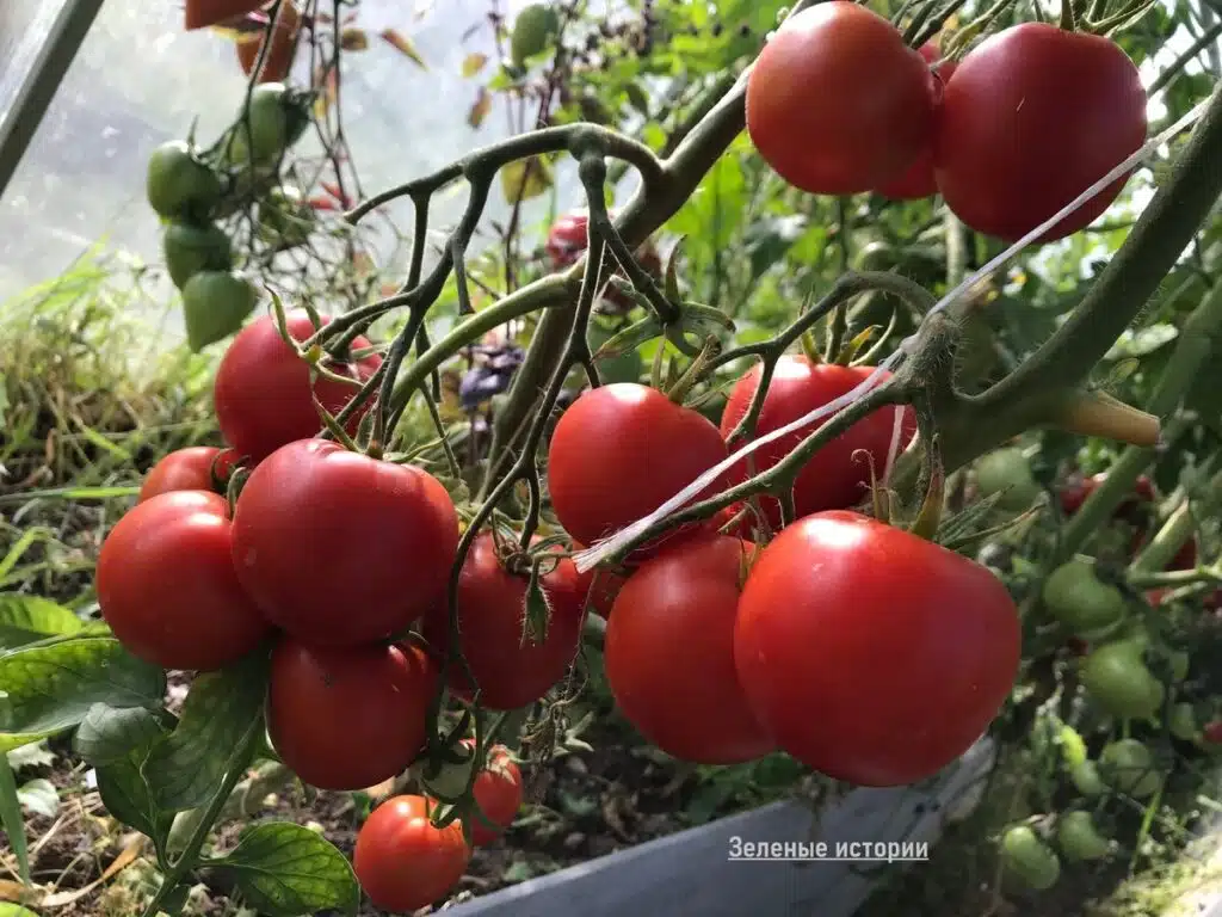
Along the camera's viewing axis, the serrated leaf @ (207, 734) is 0.389 metres out.
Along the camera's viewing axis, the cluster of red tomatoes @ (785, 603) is 0.321 metres out.
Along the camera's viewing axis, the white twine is 0.343 metres out.
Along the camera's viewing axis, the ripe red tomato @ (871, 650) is 0.312 metres out.
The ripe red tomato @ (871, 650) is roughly 0.075 metres across.
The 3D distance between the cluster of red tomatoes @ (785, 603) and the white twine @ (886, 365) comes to 0.077 metres.
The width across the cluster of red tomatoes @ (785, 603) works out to 0.147 metres.
